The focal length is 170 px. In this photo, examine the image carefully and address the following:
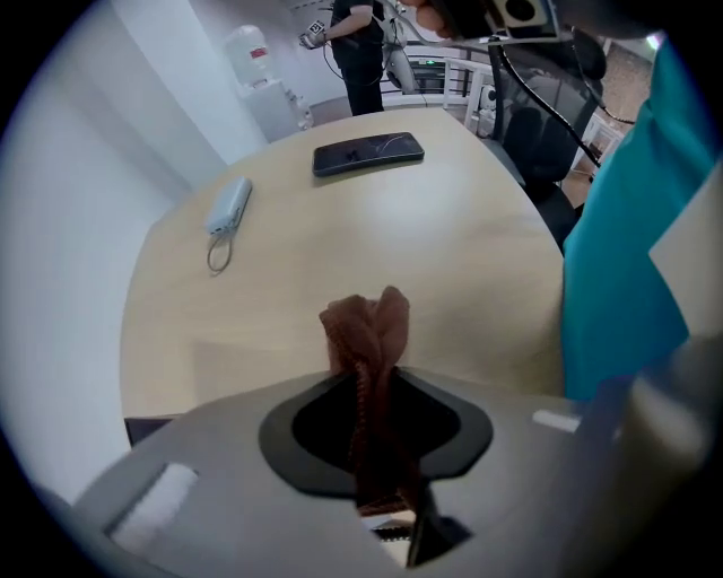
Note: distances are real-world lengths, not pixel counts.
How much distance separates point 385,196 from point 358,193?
0.032 m

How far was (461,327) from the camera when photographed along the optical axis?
11.9 cm

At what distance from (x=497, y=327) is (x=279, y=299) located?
0.630 ft

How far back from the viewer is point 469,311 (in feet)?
0.400

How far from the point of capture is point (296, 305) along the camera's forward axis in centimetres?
14.8

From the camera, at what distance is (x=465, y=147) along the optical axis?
0.603ft

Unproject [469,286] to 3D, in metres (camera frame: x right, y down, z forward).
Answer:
(0.088, -0.002, 0.128)

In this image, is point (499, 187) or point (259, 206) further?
point (259, 206)

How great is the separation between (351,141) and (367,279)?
0.221 m

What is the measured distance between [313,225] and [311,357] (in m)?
0.134

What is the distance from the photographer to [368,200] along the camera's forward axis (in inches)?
6.85

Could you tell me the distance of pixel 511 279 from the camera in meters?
0.123

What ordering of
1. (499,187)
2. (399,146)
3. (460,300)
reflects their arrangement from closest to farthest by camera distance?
(460,300), (499,187), (399,146)

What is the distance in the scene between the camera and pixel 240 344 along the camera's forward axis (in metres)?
0.144

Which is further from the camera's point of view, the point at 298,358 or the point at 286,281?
the point at 286,281

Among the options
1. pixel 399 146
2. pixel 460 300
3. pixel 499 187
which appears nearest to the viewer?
pixel 460 300

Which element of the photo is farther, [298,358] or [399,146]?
[399,146]

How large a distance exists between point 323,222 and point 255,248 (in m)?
0.088

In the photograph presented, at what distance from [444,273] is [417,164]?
155 millimetres

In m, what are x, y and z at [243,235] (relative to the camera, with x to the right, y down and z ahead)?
(-0.158, -0.070, 0.192)

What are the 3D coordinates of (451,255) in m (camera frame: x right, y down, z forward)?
(0.077, -0.029, 0.139)

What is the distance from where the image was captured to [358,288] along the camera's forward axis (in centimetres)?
14.3

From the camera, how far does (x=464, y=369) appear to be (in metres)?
0.109
